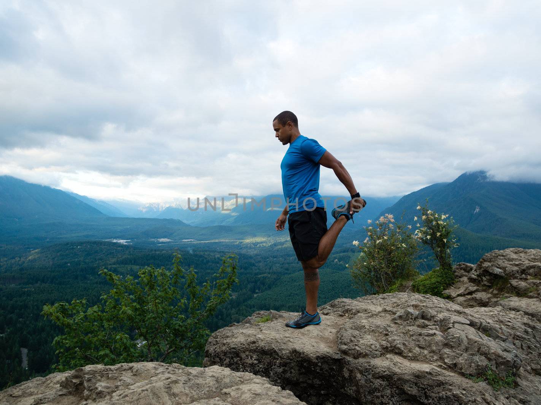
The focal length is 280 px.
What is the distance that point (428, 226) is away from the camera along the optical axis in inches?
546

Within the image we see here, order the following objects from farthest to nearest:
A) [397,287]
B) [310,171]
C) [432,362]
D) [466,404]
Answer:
[397,287] → [310,171] → [432,362] → [466,404]

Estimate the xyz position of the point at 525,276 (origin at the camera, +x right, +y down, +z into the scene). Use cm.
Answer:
(631, 183, 681)

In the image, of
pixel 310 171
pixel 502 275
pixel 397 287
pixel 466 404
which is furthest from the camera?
pixel 397 287

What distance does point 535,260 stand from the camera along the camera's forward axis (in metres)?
7.26

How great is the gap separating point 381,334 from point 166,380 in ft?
10.4

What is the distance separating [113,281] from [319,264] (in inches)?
313

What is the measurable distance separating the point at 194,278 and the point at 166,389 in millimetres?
7508

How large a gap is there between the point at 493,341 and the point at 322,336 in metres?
2.45

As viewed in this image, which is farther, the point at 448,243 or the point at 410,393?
the point at 448,243

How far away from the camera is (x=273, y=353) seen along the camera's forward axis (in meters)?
4.14

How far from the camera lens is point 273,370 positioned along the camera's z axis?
4076 millimetres

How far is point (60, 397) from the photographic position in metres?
3.07

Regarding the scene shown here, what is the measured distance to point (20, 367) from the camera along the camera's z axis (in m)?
80.8

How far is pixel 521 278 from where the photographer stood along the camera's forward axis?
270 inches

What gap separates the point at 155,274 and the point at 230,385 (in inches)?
306

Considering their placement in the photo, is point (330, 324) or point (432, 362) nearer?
point (432, 362)

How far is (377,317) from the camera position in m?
5.20

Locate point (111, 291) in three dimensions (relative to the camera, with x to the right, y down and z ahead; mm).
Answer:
(-5229, 2945, 9291)

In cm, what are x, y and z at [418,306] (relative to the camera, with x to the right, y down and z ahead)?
(286, 202, 537)

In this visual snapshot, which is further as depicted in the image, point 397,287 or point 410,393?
point 397,287

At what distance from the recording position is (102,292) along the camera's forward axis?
406 inches

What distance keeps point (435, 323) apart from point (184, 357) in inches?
365
